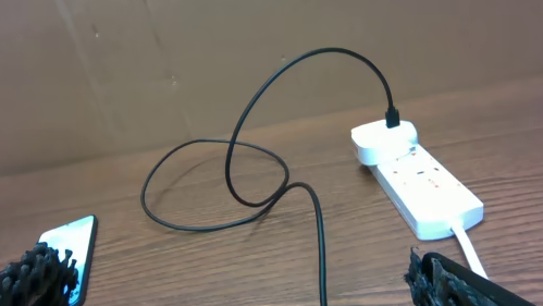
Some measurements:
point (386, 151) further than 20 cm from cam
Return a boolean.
true

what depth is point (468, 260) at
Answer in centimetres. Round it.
29 cm

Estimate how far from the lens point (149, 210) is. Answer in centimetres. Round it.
47 cm

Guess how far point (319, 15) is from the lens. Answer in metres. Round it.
0.56 m

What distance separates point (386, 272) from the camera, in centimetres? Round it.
31 cm

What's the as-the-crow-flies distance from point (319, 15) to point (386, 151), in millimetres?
267 mm

